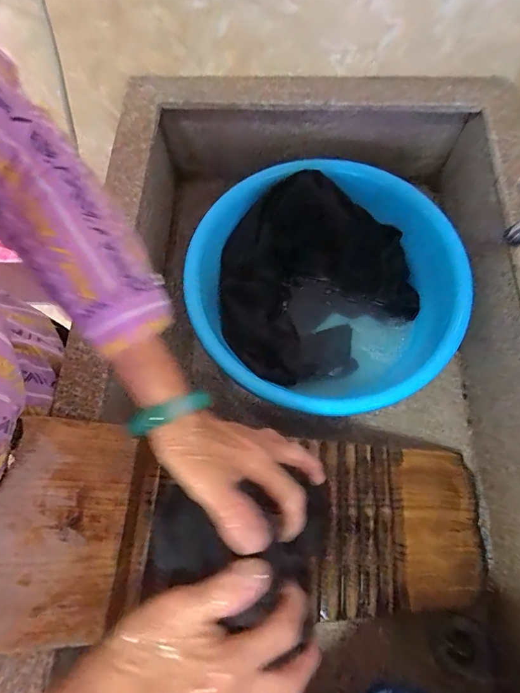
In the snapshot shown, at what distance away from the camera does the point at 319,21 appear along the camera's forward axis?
45.2 cm

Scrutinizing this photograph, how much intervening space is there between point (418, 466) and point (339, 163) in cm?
41.5

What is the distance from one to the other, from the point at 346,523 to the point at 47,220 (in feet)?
1.29

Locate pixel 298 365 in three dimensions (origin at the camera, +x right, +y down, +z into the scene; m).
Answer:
(0.055, 0.025, 0.531)

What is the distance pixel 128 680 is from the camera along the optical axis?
0.725 ft

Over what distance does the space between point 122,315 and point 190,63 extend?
0.42 metres

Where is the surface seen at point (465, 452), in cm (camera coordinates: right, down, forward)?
(27.9, 14.2, 51.0)

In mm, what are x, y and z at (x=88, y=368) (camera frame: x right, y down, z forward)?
(-172, 22, 393)

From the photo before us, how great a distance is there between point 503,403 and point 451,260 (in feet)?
0.64

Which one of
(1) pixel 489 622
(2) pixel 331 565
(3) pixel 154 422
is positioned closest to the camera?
(3) pixel 154 422

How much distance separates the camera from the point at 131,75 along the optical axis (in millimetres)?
510

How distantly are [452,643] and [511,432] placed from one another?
0.841 feet

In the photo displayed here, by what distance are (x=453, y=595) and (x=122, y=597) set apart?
1.157 feet

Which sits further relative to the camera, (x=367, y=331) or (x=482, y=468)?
(x=367, y=331)

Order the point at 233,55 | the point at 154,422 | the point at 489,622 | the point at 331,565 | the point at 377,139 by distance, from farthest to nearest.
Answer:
the point at 377,139 > the point at 233,55 > the point at 489,622 > the point at 331,565 > the point at 154,422

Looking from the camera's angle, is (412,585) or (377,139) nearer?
(412,585)

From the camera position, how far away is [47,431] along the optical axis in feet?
1.13

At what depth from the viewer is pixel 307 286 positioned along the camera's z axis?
22.32 inches

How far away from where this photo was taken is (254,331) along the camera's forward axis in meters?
0.52

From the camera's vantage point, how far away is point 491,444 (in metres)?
0.47

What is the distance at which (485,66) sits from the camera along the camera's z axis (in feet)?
1.58

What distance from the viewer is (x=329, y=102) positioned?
493 mm
